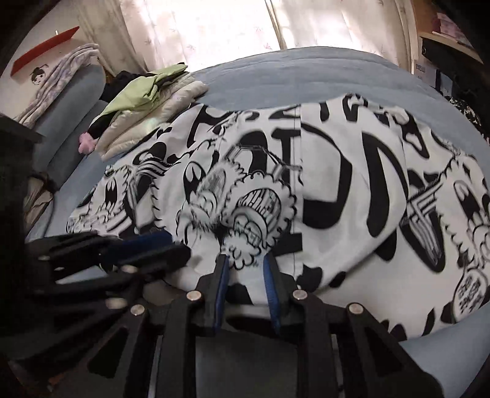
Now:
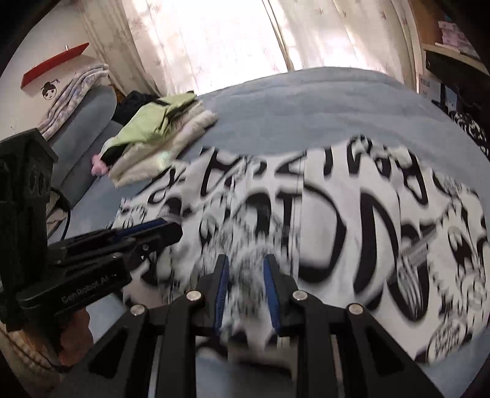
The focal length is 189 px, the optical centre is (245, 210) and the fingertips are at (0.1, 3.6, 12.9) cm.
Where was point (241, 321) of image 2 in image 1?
[238, 272]
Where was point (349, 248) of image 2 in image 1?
[358, 186]
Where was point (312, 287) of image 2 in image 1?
[320, 232]
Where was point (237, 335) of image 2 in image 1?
[234, 287]
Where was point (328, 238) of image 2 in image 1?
[333, 176]
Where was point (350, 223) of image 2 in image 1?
[355, 162]
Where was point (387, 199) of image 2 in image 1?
[391, 141]
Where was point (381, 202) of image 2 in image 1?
[385, 143]
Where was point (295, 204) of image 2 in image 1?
[294, 143]
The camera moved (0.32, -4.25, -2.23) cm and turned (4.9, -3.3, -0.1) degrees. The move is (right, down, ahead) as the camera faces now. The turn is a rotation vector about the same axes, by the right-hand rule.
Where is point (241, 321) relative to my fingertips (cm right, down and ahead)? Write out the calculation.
Same point in image 1: (238, 272)
Lens distortion: too large to triangulate
Depth: about 13.9 cm
Right of the camera: about -0.4 cm
Down from the camera: about 9.4 cm
From the fingertips = (right, down, depth) - fingertips = (-0.4, 9.4, 13.9) - (0.1, 3.6, 12.9) = (-0.5, 5.8, 1.0) cm
Would the fingertips close on that exact spot? no
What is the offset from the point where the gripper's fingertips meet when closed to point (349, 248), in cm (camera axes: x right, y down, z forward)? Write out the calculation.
Same point in image 1: (358, 186)
Lens distortion: too large to triangulate
Depth: about 14.8 cm
Right of the camera: about 9.3 cm
Down from the camera: about 3.4 cm
From the fingertips = (right, down, depth) - fingertips = (9.3, 3.4, 14.8) - (0.1, 3.6, 12.9) = (9.2, -0.2, 1.9) cm
Would the fingertips close on that exact spot? no
